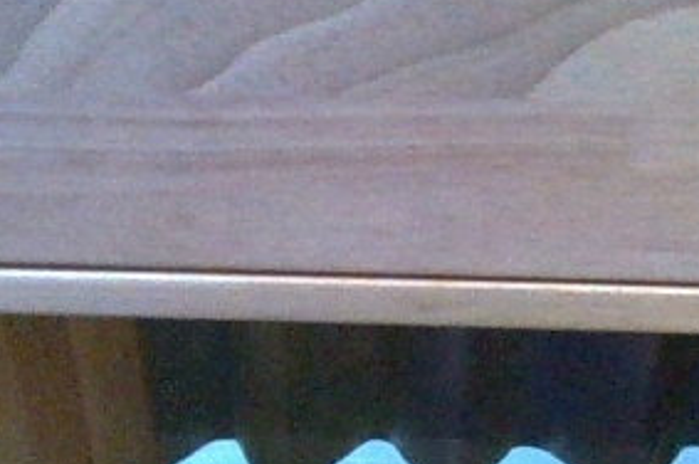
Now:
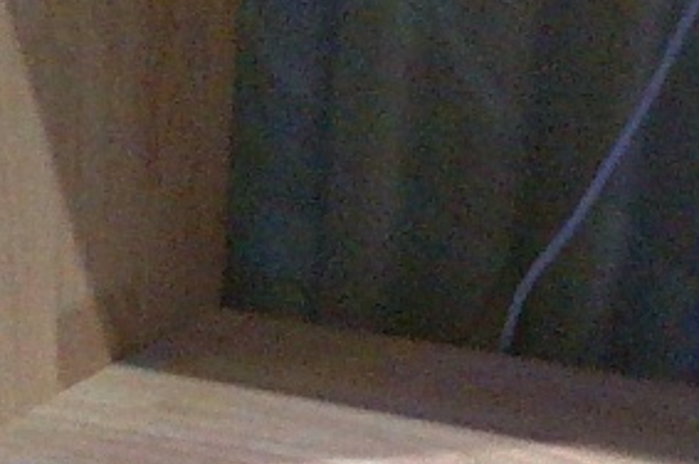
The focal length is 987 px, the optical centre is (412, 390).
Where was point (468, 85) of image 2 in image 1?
out of view
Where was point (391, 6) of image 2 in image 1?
out of view
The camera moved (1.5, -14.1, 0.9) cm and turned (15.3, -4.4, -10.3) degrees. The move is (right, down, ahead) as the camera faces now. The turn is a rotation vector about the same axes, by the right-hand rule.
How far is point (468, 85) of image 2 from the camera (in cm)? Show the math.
In image 1: out of view, so can't triangulate
Depth by eye ≈ 63.2 cm
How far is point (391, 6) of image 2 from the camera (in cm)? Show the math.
In image 1: out of view, so can't triangulate
Depth by eye ≈ 62.8 cm
